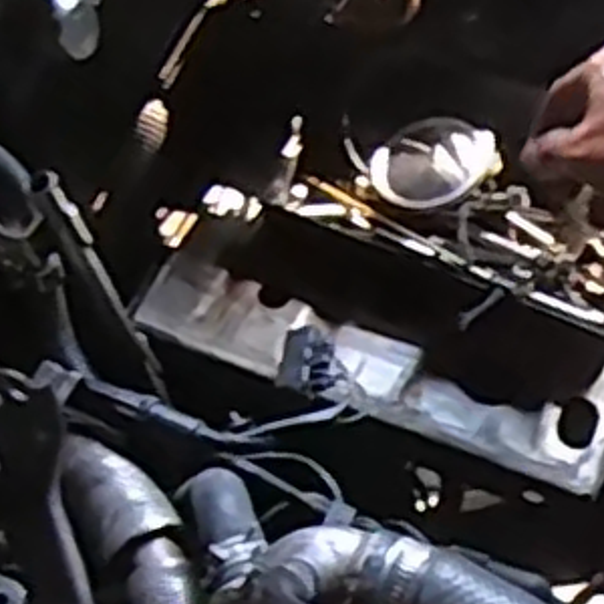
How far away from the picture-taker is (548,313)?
2.153 feet

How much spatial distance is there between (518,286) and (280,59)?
0.200 metres

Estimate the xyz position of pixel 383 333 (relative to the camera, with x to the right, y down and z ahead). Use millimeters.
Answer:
(47, 18, 680)

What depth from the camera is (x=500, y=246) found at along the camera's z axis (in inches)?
26.43

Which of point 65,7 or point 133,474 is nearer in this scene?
point 133,474

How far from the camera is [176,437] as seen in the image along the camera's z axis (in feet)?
1.834

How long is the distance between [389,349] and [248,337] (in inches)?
3.17

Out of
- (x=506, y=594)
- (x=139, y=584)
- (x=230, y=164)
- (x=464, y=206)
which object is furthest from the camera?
(x=230, y=164)

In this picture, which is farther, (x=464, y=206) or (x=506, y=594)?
(x=464, y=206)

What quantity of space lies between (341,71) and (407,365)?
0.187 meters

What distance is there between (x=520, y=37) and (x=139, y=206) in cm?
25.7

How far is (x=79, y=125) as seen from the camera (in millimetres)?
746

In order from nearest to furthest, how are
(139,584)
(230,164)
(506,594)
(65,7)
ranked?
(506,594) → (139,584) → (65,7) → (230,164)

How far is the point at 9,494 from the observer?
0.567 m

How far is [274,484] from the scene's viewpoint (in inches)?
21.67

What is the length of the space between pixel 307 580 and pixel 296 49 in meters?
0.388

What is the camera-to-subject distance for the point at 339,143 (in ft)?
2.374

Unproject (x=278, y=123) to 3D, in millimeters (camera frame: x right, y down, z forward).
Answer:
(-14, -109, 733)

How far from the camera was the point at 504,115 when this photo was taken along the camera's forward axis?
2.280 feet

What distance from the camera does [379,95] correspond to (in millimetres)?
719

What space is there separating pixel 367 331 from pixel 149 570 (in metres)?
0.215

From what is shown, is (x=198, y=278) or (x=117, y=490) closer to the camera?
(x=117, y=490)

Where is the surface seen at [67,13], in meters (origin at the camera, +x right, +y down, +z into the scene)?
(-0.120, -0.147, 0.611)
